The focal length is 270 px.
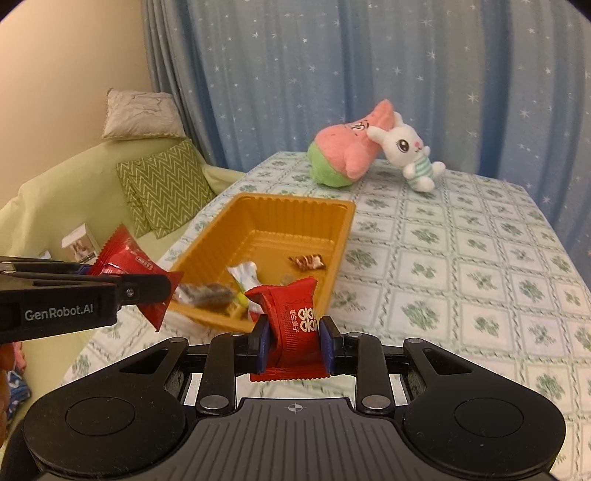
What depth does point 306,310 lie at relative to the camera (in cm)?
13.7

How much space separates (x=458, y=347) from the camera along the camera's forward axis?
280 mm

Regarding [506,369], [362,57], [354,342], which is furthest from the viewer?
[362,57]

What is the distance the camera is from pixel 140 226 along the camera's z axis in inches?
45.38

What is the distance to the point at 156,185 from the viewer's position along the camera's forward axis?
1.113 meters

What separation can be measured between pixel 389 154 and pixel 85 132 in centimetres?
146.7

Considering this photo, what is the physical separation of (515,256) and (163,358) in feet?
1.749

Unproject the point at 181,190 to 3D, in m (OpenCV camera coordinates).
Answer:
(-0.526, -0.307, 1.194)

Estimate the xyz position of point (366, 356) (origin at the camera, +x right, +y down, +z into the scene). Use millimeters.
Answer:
(22, 31, 81)

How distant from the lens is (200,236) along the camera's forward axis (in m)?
0.396

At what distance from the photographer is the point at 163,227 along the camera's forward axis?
45.54 inches

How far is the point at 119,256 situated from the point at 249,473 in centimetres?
17.2

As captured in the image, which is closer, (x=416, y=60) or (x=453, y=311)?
(x=453, y=311)

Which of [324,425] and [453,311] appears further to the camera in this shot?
[453,311]

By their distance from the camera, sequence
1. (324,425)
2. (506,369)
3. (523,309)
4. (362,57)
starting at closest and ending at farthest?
(324,425) → (506,369) → (523,309) → (362,57)

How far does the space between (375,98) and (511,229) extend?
1.924ft

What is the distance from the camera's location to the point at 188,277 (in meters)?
0.362

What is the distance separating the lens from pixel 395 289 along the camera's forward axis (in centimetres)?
37.0

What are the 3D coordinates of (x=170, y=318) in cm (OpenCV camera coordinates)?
(-17.5, 8.9, 35.8)

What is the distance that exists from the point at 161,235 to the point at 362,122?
98.0 centimetres

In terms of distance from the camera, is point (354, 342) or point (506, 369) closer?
point (354, 342)

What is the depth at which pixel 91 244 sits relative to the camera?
36.90 inches

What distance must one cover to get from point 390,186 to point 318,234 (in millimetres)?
258
